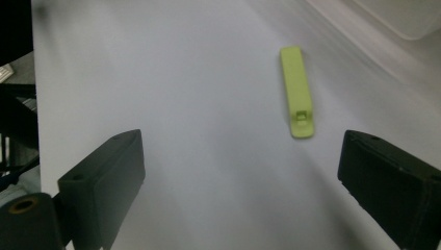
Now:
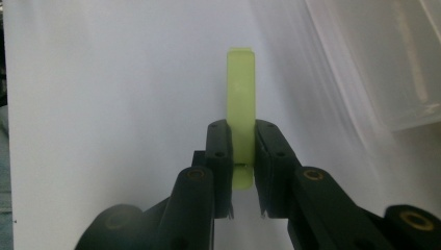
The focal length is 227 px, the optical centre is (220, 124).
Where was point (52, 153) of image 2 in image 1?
hidden
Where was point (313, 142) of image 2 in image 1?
[344, 88]
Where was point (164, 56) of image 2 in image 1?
[182, 59]
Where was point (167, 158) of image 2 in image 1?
[202, 142]
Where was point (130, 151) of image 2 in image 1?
[163, 146]
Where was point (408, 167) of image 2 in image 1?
out of view
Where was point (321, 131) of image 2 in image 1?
[348, 78]
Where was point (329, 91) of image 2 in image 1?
[341, 44]
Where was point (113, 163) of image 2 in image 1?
[147, 161]
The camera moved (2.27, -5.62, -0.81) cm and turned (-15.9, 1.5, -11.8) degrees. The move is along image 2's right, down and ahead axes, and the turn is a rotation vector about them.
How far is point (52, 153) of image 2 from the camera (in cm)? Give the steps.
In image 1: hidden, so can't triangulate
Depth by eye: about 17.0 cm
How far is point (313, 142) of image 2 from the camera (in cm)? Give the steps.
In image 1: (344, 88)
Lens distortion: small
Without the rotation = (344, 88) rotated by (15.9, -1.5, 11.8) degrees = (356, 48)
Disparity in y = 48 - 142 = -94 px
Pixels from centre = 48 - 124 = -76 px
Depth = (focal length * move down - pixels from centre * move ahead) / disparity = (227 * (-5.62) - (-76) * (-0.81)) / (-94) = (-1275.74 - 61.56) / (-94) = -1337.3 / (-94) = 14.2 cm
